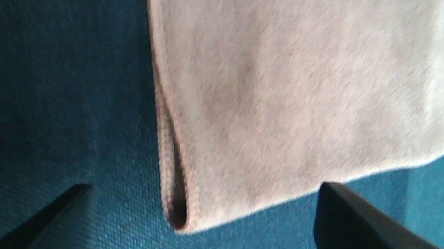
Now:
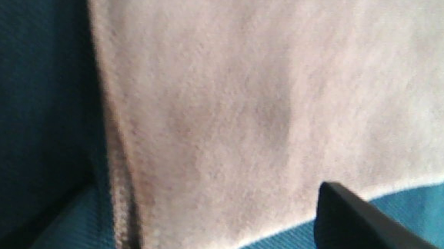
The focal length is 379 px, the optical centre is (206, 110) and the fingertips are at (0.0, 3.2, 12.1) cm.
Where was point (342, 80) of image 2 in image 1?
[335, 79]
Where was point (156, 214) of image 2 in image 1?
[197, 176]
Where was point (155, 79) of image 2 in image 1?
[194, 76]
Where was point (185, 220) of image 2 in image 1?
[217, 183]
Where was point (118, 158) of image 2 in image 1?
[166, 136]
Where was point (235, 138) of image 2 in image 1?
[252, 124]
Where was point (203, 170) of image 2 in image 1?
[228, 147]
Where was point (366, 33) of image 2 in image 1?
[354, 42]
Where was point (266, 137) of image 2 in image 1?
[276, 124]
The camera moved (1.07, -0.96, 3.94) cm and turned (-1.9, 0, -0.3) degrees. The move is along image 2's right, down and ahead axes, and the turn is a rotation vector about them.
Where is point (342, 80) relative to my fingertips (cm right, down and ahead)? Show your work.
Same point in image 1: (335, 79)
Lens distortion: small
Corrected for the turn = (335, 79) rotated by (1.9, 0, 0.3) degrees = (336, 67)
Parallax in y = 67 - 80 = -13 px
Pixels from centre = 67 - 110 = -43 px
Depth = (focal length * move down - pixels from centre * move ahead) / parallax = (379 * (-0.96) - (-43) * 3.94) / (-13) = (-363.84 - (-169.42)) / (-13) = -194.42 / (-13) = 15.0 cm
Right of the camera = (x - centre x) * depth / focal length = (342 - 206) * 15.0 / 379 = 5.4 cm
Down from the camera = (y - centre y) * depth / focal length = (80 - 110) * 15.0 / 379 = -1.2 cm
Offset = (right, down, depth) - fingertips = (5.4, -1.2, 15.0) - (0.0, 3.2, 12.1) = (5.4, -4.4, 2.9) cm
If I closed now, would that point be between the fingertips? no
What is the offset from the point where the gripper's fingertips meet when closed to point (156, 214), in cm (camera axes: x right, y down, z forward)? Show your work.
Same point in image 1: (197, 176)
Lens distortion: small
Corrected for the turn = (197, 176) rotated by (1.9, 0, 0.3) degrees = (197, 163)
Parallax in y = 163 - 214 = -51 px
Pixels from centre = 163 - 110 = 53 px
Depth = (focal length * move down - pixels from centre * move ahead) / parallax = (379 * (-0.96) - 53 * 3.94) / (-51) = (-363.84 - 208.82) / (-51) = -572.66 / (-51) = 11.2 cm
Right of the camera = (x - centre x) * depth / focal length = (156 - 206) * 11.2 / 379 = -1.5 cm
Down from the camera = (y - centre y) * depth / focal length = (214 - 110) * 11.2 / 379 = 3.1 cm
Offset = (right, down, depth) - fingertips = (-1.5, 3.1, 11.2) - (0.0, 3.2, 12.1) = (-1.5, -0.1, -0.9) cm
If I closed now, would that point be between the fingertips? yes
